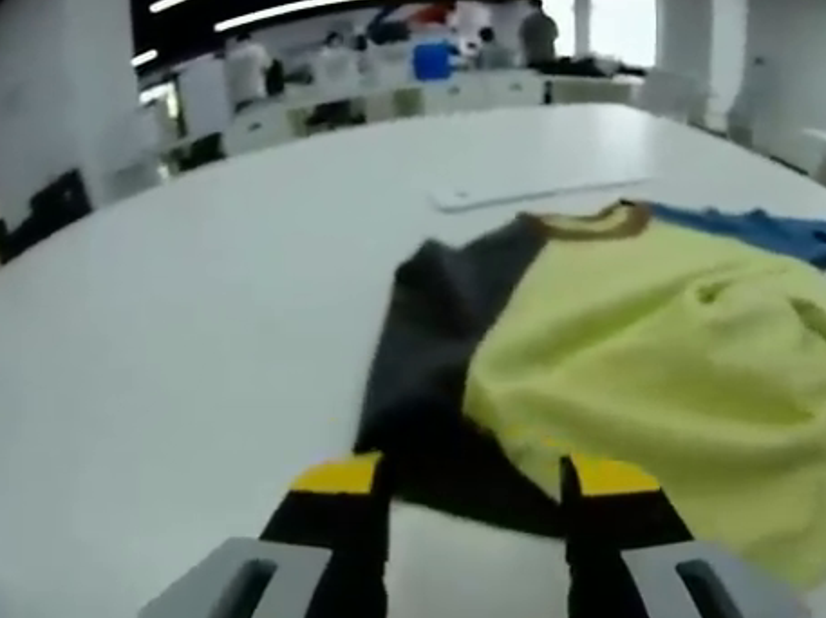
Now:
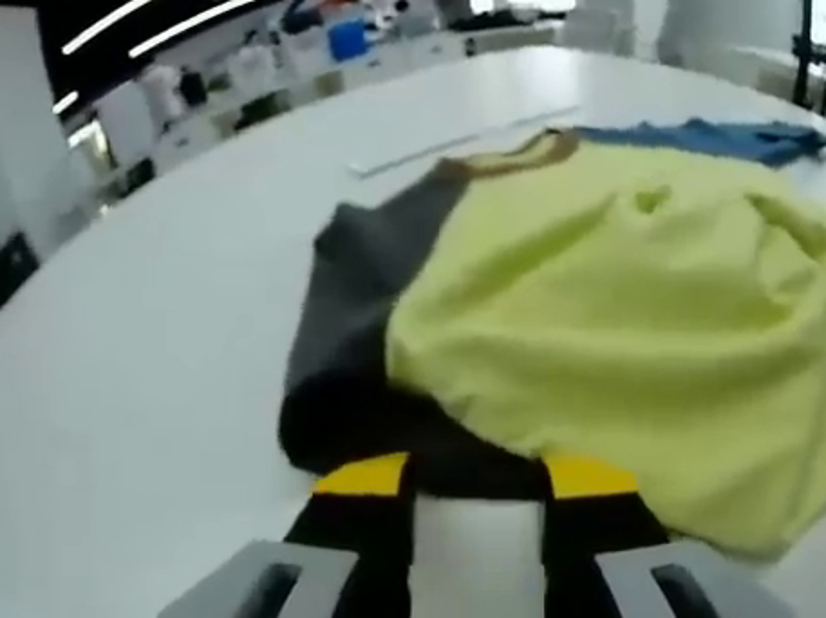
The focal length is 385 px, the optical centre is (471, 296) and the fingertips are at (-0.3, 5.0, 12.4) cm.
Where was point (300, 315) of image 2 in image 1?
[378, 340]
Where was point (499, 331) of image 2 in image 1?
[563, 392]
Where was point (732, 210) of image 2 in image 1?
[780, 312]
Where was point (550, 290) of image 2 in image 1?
[612, 361]
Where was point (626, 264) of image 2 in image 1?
[681, 349]
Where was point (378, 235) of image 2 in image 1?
[460, 277]
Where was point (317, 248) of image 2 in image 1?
[397, 277]
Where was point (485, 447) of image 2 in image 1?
[533, 489]
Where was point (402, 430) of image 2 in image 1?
[468, 469]
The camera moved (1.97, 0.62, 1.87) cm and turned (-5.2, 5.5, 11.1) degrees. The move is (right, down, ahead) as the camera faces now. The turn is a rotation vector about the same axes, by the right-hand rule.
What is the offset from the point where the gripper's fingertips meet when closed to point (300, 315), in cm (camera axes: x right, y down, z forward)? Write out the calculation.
Match in image 1: (378, 340)
Lens distortion: too large to triangulate
Depth by eye ≈ 18.7 cm
Right of the camera ≈ -8.9 cm
Down from the camera ≈ 1.0 cm
From the fingertips = (right, down, depth) − fingertips = (-8.9, 1.0, 18.7) − (-0.3, 5.0, 12.4) = (-8.6, -4.0, 6.3) cm
Would closing now pinch that exact spot? no
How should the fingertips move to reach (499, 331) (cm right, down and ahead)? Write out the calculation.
Match in image 1: (563, 392)
Lens distortion: too large to triangulate
Depth by eye ≈ 13.6 cm
Right of the camera = (x − centre x) × depth / focal length = (499 − 471) × 13.6 / 385 = 1.0 cm
Down from the camera = (y − centre y) × depth / focal length = (331 − 296) × 13.6 / 385 = 1.2 cm
From the fingertips = (right, down, depth) − fingertips = (1.0, 1.2, 13.6) − (-0.3, 5.0, 12.4) = (1.3, -3.8, 1.2) cm
Would closing now pinch that exact spot? no
